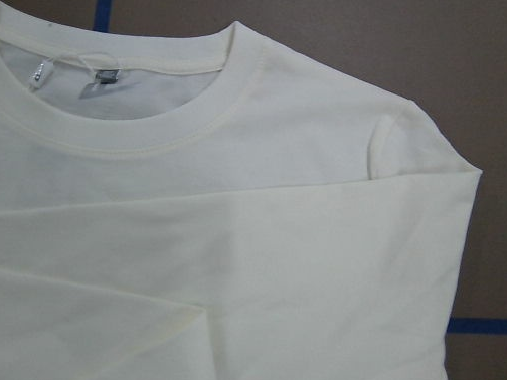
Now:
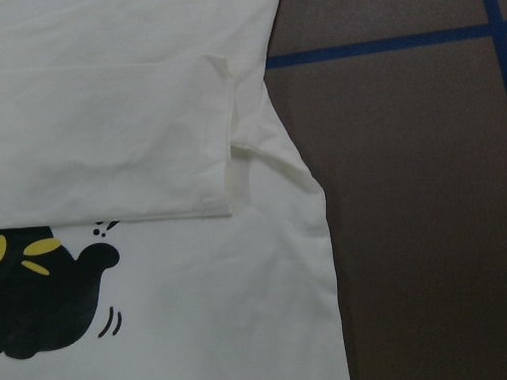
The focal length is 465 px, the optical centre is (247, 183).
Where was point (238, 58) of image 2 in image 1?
[413, 320]
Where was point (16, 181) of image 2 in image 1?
out of view
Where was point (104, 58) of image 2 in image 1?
[243, 281]
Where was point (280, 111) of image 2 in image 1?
out of view
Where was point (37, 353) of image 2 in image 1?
out of view
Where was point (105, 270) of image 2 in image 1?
out of view
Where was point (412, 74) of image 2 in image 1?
out of view
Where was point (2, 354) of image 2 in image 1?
out of view
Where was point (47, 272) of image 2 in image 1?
out of view
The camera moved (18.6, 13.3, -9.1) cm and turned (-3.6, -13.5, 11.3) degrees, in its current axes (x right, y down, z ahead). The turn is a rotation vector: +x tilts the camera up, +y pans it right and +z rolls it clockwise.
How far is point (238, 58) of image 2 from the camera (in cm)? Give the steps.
Match in image 1: (413, 320)
Lens distortion: small
Corrected for the turn = (413, 320) rotated by (3.6, 13.5, -11.3) degrees = (571, 254)
Shift in x = 571 − 238 = 333 px
Pixels from centre = 571 − 247 = 324 px
Depth = (focal length × move right − pixels from centre × move ahead) ÷ shift = (465 × 18.6 − 324 × (-9.1)) ÷ 333 = (8649 − (-2948.4)) ÷ 333 = 11597.4 ÷ 333 = 34.8 cm
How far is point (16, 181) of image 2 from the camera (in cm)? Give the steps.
Match in image 1: out of view, so can't triangulate
Depth by eye ≈ 35.0 cm
